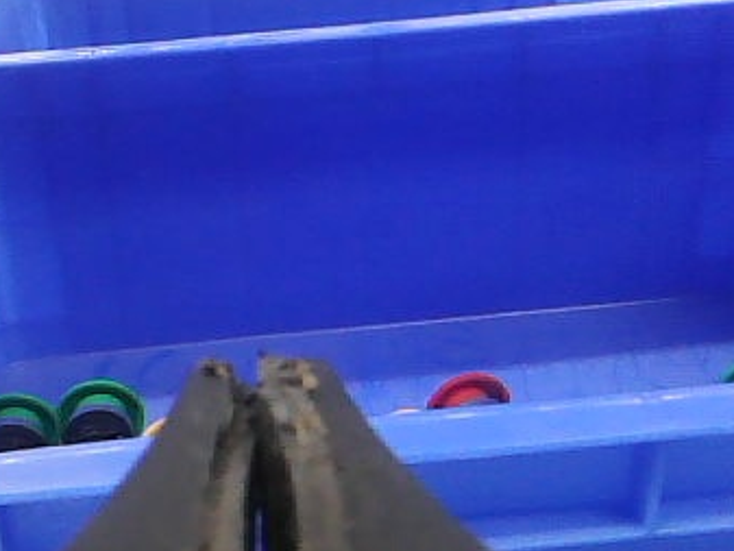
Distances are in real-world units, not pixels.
Please give distance of point <27, 334> from point <96, 147>.
10.8 centimetres

How far away does point <96, 147> sit from the point where this was shot?
Estimated at 49.2 centimetres.

From the camera's point of view, how much farther is point <332, 79> than point <88, 482>?
Estimated 29.1 centimetres.

